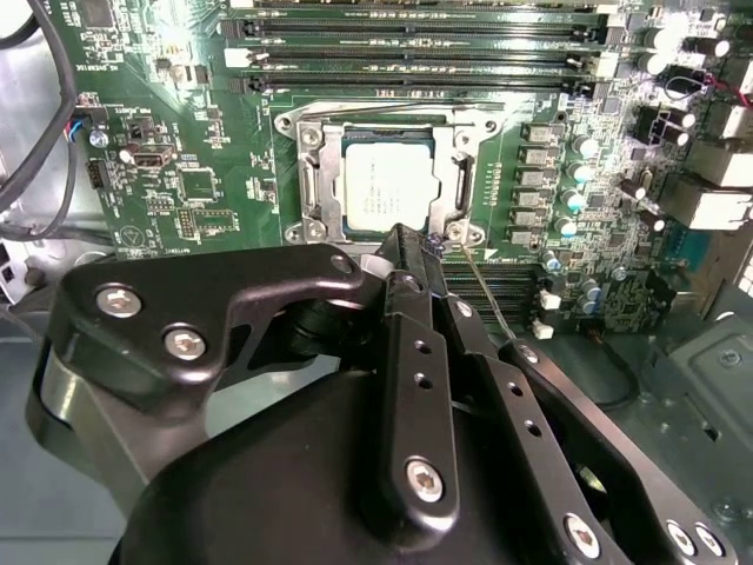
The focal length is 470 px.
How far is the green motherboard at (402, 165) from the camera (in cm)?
22.4
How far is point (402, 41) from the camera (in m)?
0.194
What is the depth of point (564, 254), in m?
0.245
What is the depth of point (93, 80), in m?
0.203
